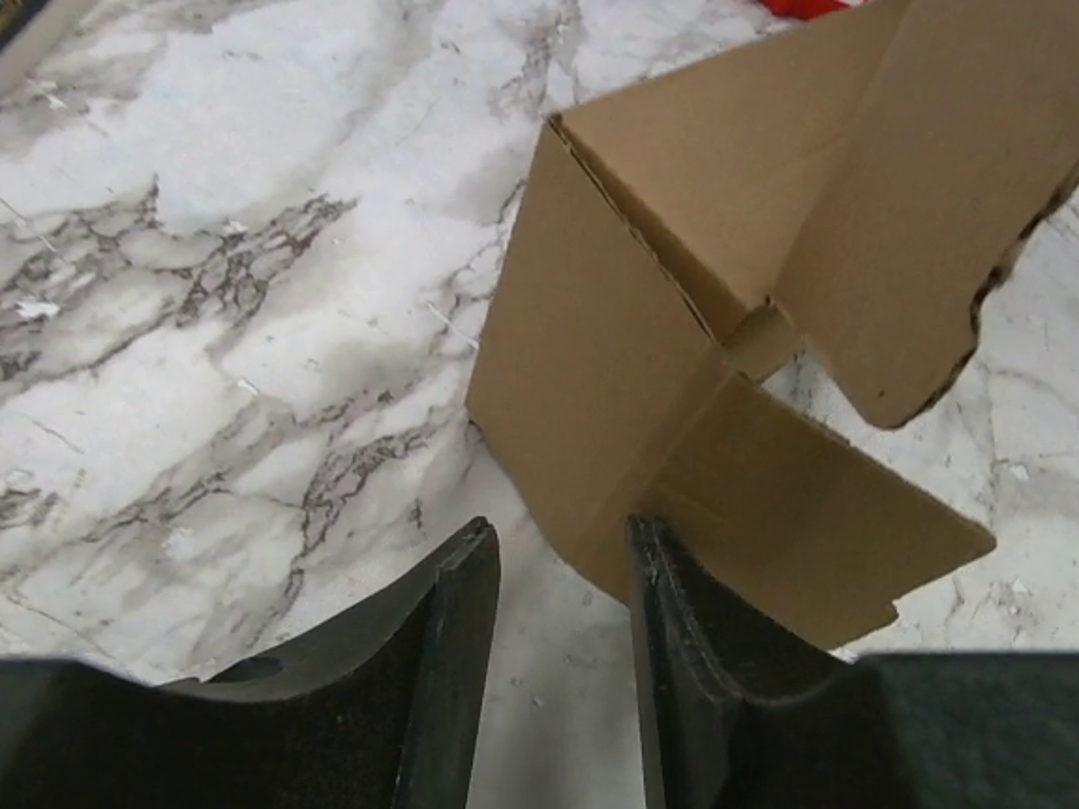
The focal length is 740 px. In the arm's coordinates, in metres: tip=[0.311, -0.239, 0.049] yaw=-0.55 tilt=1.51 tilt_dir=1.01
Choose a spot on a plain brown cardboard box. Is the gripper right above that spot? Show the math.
Plain brown cardboard box: at (881, 164)
Spot straight below the gripper: (538, 602)
Error right in the picture ≈ 0.022 m
Error up in the picture ≈ 0.002 m
Picture right, in the arm's axes = (cos(yaw), sin(yaw)) = (cos(-0.55), sin(-0.55)) = (0.853, -0.523)
Picture up, in the arm's axes = (-sin(yaw), cos(yaw)) = (0.523, 0.853)
Move = error right × picture right + error up × picture up = 0.022 × (0.853, -0.523) + 0.002 × (0.523, 0.853) = (0.020, -0.010) m
Goal = tip + move = (0.311, -0.239) + (0.020, -0.010) = (0.331, -0.249) m
Length of the move = √(0.020² + (-0.010)²) = 0.022 m
Lined up (within 0.02 m)? 0.022 ≥ 0.02, so no
